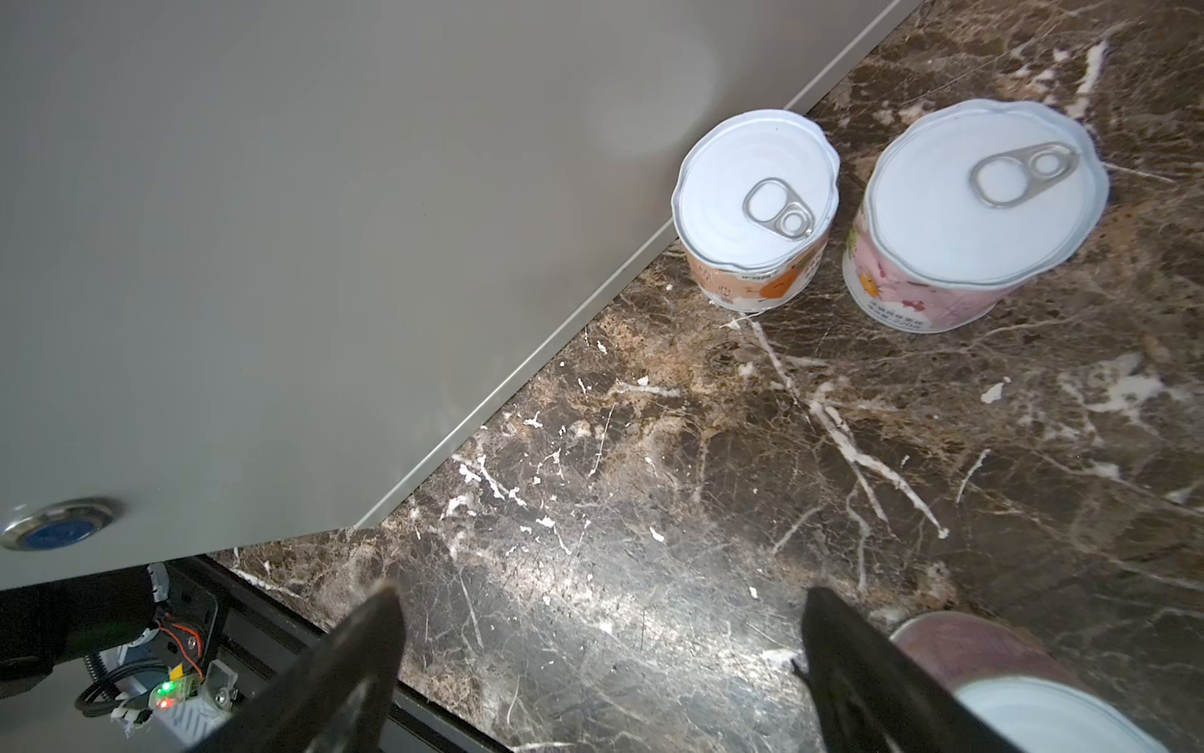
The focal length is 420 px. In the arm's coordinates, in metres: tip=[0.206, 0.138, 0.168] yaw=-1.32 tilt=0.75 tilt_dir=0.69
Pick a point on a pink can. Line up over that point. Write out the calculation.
Pink can: at (984, 202)
Where the gripper would land: (701, 521)
Offset right in the image ≈ 0.124 m
Offset up in the image ≈ 0.123 m
Image right, in the arm's axes = (cos(yaw), sin(yaw)) = (cos(-1.32), sin(-1.32)) = (0.248, -0.969)
Image up, in the arm's axes = (-sin(yaw), cos(yaw)) = (0.969, 0.248)
Move = offset right · image right + offset up · image up = 0.124 · (0.248, -0.969) + 0.123 · (0.969, 0.248) = (0.150, -0.090) m
Goal = tip + move = (0.206, 0.138) + (0.150, -0.090) = (0.356, 0.048) m
Length of the move = √(0.150² + (-0.090)²) = 0.175 m
Already lined up (within 0.02 m)? 0.175 ≥ 0.02, so no
